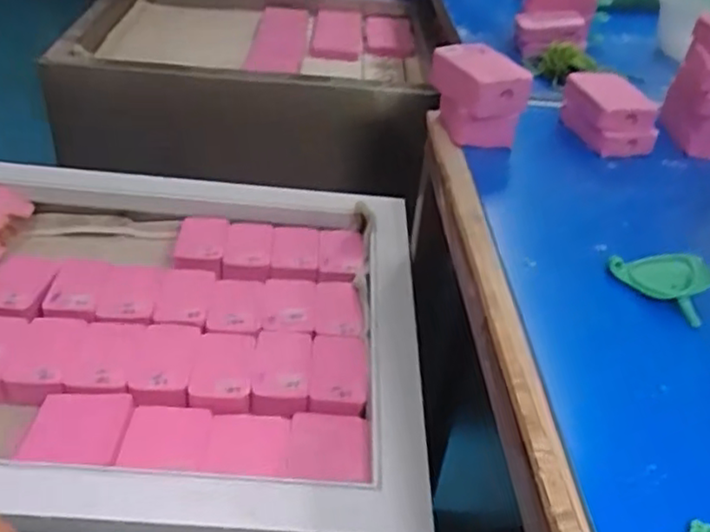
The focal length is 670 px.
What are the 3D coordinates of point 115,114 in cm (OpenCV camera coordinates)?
(-32.0, -20.1, 89.9)

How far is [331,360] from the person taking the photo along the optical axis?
0.550 metres

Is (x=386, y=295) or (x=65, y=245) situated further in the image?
(x=65, y=245)

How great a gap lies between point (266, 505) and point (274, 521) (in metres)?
0.013

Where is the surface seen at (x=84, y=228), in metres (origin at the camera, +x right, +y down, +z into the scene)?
(-0.277, -0.038, 0.693)

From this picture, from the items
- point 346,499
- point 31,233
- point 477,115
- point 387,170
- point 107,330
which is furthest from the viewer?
point 387,170

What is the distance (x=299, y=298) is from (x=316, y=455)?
16.3 cm

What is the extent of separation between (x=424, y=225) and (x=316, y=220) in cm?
13.8

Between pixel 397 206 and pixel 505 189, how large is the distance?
0.264 meters

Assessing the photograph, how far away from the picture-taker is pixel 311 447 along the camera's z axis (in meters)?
0.496

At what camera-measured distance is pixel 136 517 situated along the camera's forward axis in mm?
409

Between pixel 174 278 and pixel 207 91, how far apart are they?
32.5cm

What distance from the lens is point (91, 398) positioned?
0.504 m

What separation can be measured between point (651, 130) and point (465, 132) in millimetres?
141

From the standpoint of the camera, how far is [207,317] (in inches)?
22.66

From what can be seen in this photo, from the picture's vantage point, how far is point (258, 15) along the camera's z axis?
42.83 inches

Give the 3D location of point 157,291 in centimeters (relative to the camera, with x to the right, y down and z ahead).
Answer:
(-17.5, 2.2, 59.7)

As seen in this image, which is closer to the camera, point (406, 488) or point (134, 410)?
point (406, 488)

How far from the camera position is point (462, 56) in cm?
50.8

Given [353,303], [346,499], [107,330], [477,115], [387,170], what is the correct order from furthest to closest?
[387,170] > [353,303] > [107,330] > [477,115] > [346,499]

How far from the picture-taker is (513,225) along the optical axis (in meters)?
0.417

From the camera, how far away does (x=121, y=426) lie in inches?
19.63
